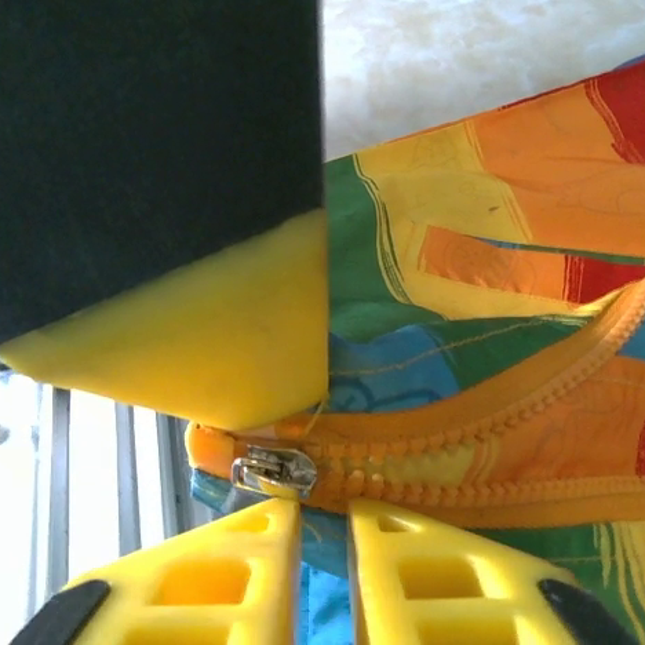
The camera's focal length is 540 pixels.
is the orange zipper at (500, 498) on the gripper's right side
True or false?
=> true
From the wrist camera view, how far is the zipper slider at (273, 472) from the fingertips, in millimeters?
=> It's 15 mm.
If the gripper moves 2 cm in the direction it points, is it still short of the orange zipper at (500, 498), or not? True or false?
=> false
